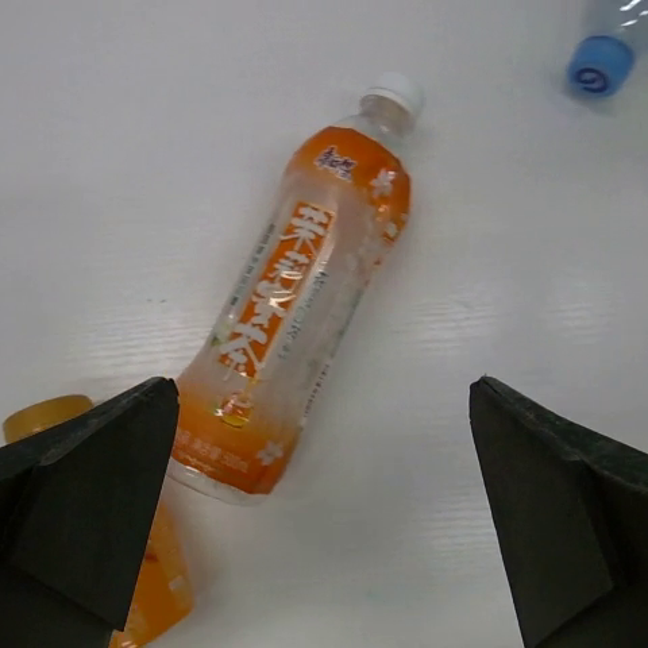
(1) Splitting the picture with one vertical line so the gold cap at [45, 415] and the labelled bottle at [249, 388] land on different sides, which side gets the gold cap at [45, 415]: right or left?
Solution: left
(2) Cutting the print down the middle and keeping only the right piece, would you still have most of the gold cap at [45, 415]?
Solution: no
